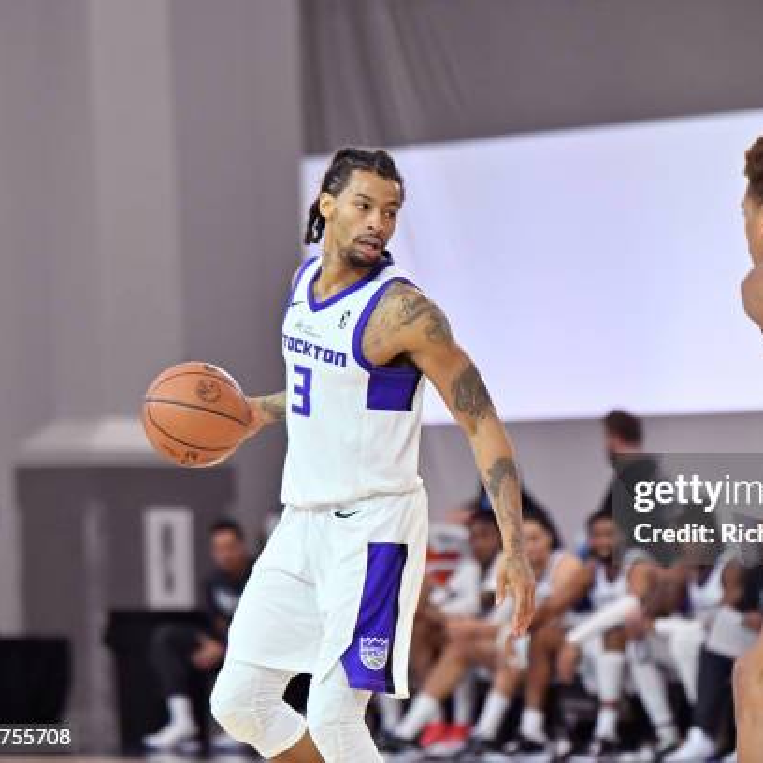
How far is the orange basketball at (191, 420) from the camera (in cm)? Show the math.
Edges: (142, 414), (254, 414)
Actual size ≈ 30.9 cm
Apparent size = 254 − 142 = 112 px
Focal length ≈ 3350 px
Distance from the camera = focal length × actual size ÷ apparent size = 3350 × 30.9 ÷ 112 = 924.2 cm
